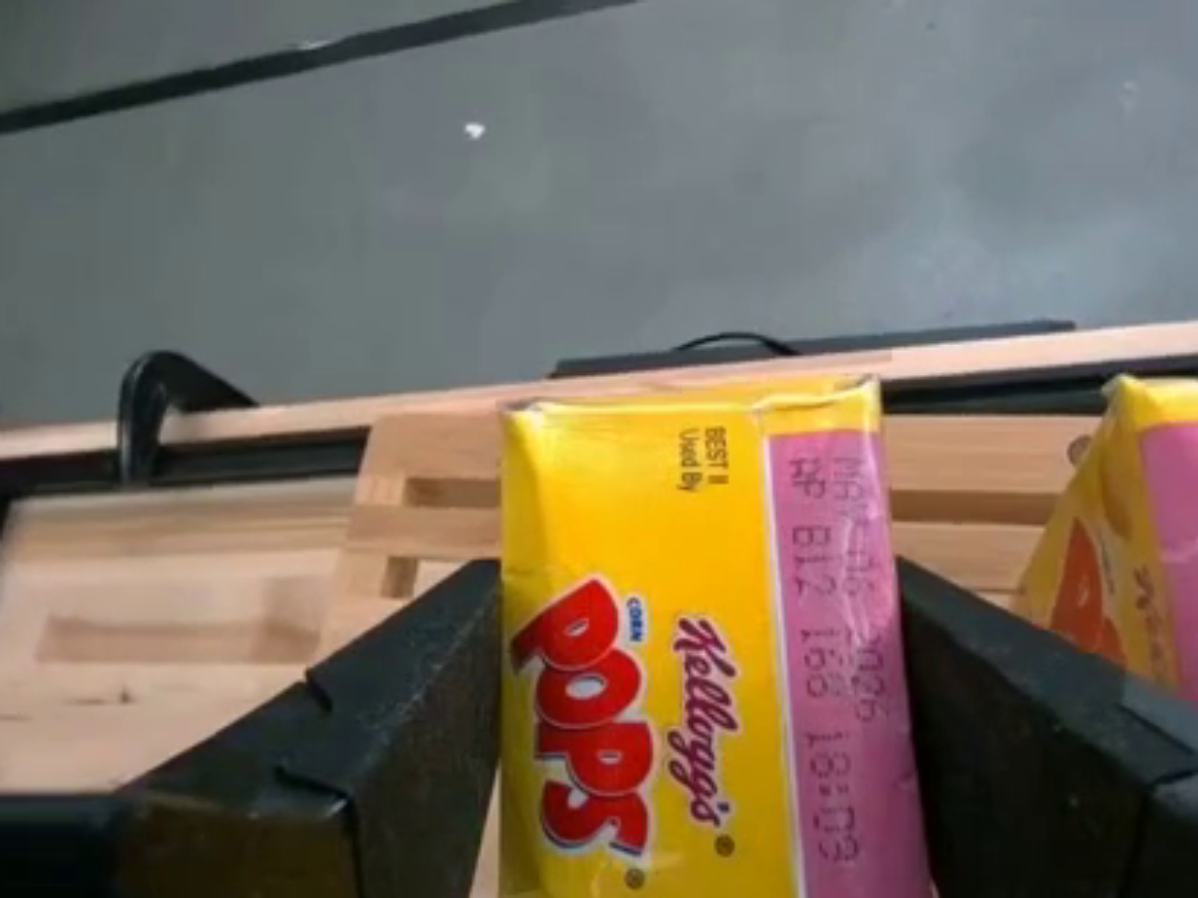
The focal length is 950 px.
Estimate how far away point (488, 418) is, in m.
0.276
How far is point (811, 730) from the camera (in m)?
0.087
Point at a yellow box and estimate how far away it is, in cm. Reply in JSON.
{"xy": [715, 835], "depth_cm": 8.5}
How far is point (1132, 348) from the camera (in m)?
0.382
